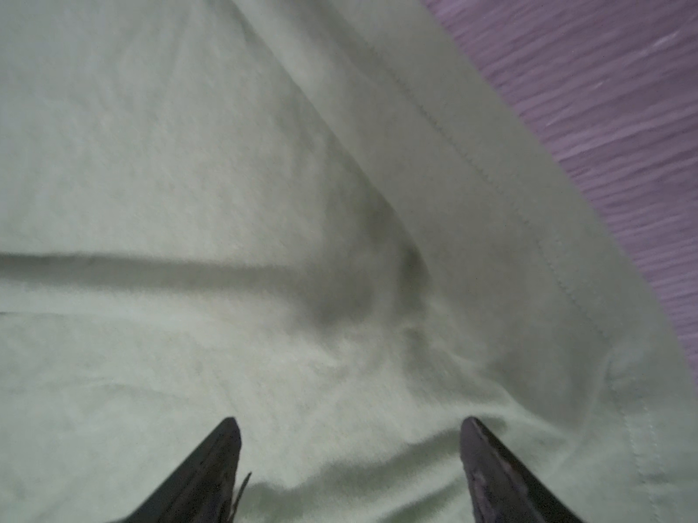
Prompt: Depth estimate for the spot at pixel column 652, row 463, please. In inches, please.
Response: 4.0

Prompt: I'd like to know which is nearer the camera: the spot at pixel column 389, row 293 or the spot at pixel column 135, row 427.
Response: spot at pixel column 389, row 293

Prompt: What is the distance between the camera and the spot at pixel column 503, row 316 (inches)?
Response: 4.3

Prompt: What distance is the spot at pixel column 581, row 195 from the camera at (inches)?
Response: 3.7

